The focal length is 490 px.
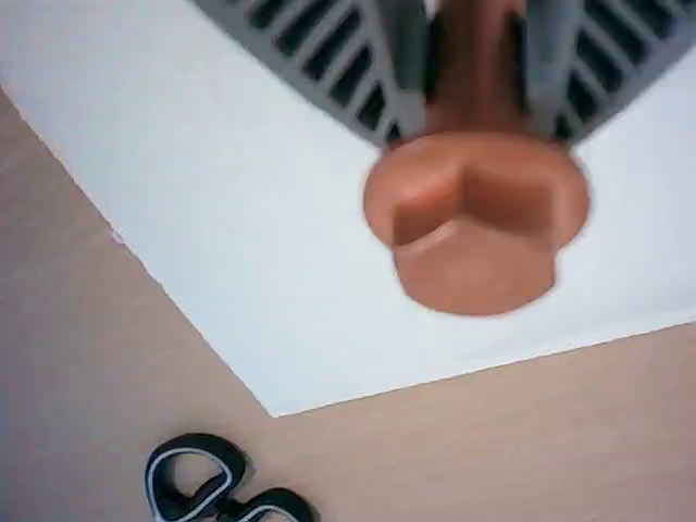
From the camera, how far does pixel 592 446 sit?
0.267 meters

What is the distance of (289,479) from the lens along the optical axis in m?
0.274

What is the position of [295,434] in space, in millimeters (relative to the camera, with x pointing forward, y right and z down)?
(264, -22, 96)

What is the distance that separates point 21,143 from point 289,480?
22.4cm

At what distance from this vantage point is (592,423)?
262 millimetres

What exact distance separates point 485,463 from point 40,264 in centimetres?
25.9

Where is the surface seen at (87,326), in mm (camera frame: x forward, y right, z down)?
(266, -133, 39)

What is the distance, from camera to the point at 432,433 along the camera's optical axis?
264mm

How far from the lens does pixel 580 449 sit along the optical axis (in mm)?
268

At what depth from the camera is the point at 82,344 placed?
0.270 m

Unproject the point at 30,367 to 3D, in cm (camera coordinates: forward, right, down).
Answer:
(27.8, -17.1, 6.3)

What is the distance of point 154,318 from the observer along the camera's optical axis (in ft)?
0.842

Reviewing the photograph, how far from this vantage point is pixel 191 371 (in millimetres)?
263

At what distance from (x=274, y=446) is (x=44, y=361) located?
5.39 inches

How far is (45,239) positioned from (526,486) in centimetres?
28.8

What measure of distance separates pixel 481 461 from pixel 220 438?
0.141 metres

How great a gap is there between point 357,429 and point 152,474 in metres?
0.117

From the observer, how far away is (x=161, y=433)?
0.280 meters
